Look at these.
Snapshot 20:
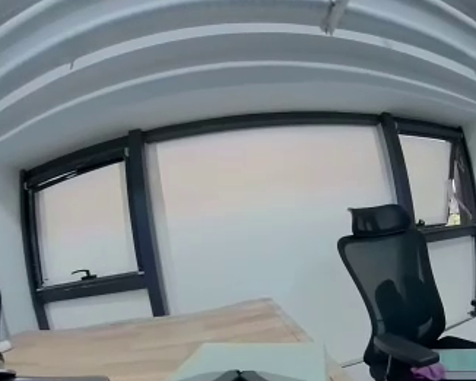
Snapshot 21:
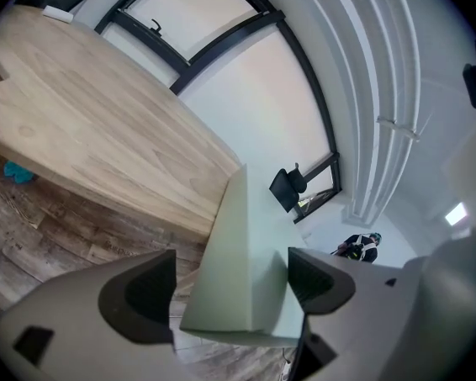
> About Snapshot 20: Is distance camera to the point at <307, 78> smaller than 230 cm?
Yes.
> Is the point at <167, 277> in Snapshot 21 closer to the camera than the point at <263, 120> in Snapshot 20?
Yes.
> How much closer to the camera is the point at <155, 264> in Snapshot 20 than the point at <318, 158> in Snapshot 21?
34 cm.
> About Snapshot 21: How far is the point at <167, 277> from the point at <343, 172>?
About 206 cm.
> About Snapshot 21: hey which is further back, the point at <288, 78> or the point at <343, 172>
The point at <343, 172>.
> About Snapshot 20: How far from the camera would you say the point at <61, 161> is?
About 121 cm.
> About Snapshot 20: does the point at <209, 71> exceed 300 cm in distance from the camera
No.
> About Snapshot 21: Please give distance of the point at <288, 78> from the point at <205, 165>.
About 112 cm.
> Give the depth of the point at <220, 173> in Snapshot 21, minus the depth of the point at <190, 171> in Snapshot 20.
-98 cm.
